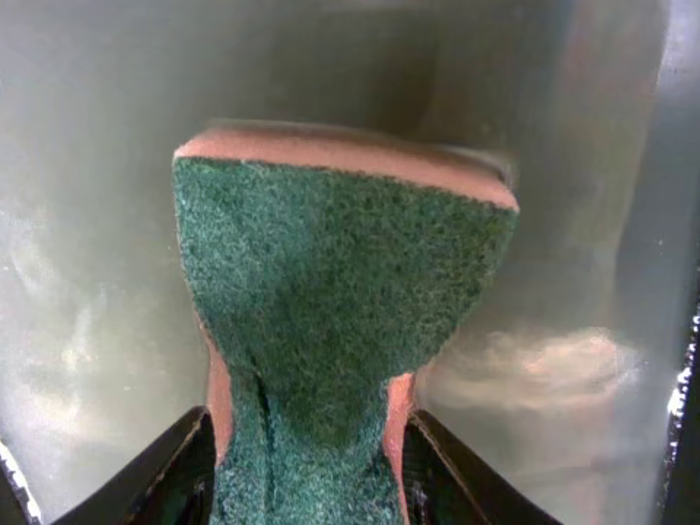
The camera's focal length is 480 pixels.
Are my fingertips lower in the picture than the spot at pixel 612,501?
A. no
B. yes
A
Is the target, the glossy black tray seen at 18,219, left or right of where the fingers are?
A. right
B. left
B
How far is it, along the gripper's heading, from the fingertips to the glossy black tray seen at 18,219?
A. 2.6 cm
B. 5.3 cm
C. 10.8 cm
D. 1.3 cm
A
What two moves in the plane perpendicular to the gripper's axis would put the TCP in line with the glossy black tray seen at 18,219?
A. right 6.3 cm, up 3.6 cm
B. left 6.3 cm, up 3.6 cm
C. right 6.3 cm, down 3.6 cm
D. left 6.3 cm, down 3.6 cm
B
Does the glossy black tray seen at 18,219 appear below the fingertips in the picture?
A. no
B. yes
A
